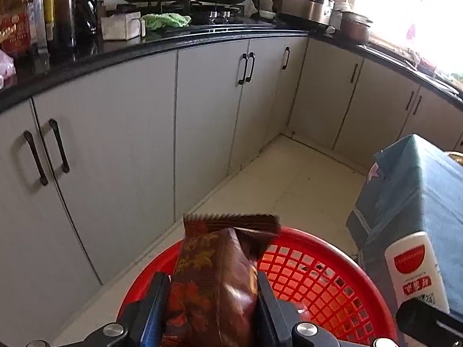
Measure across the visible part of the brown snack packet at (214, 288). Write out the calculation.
True size ≈ 3.4 cm
Endpoints: (171, 283), (257, 294)
Size in pixels = √((257 - 171)² + (294 - 283)²) = 87 px
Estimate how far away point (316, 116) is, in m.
1.568
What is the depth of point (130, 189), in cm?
74.3
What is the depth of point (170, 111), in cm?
70.6
